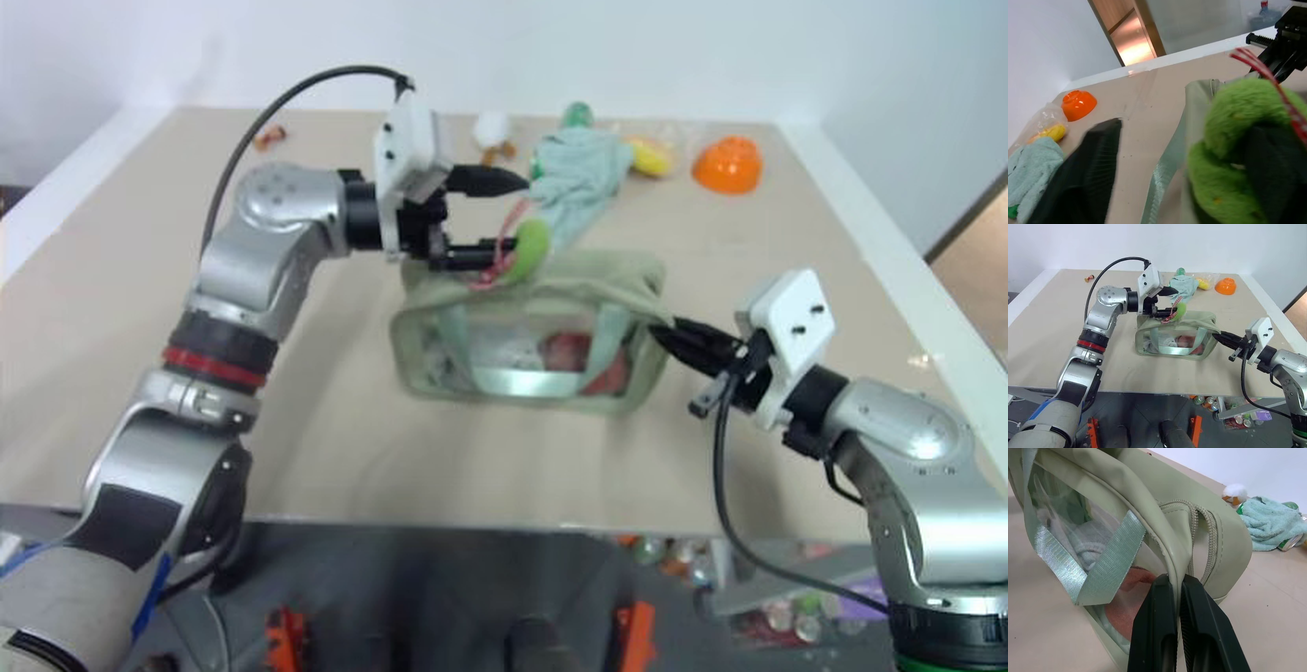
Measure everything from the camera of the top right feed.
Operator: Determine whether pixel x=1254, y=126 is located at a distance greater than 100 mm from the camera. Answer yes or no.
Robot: no
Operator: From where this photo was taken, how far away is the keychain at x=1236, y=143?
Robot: 84 mm
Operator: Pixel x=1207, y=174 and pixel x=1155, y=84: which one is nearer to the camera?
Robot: pixel x=1207, y=174
